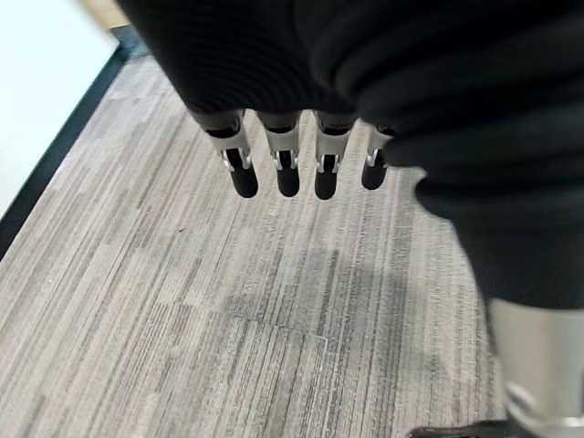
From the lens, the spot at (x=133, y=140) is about 78.1 cm away.
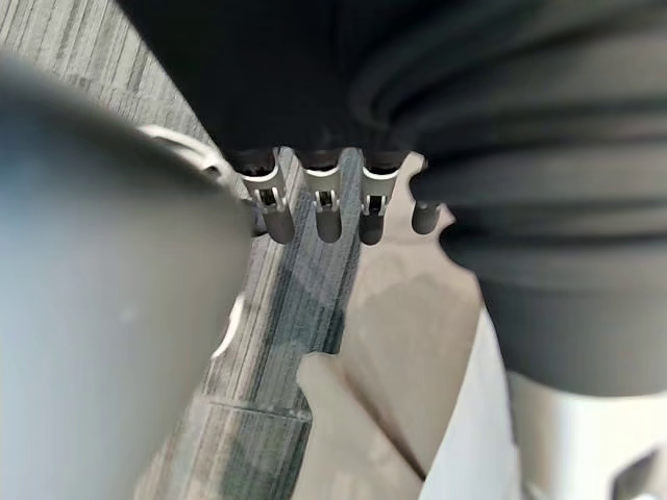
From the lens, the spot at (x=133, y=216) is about 8.2 cm away.
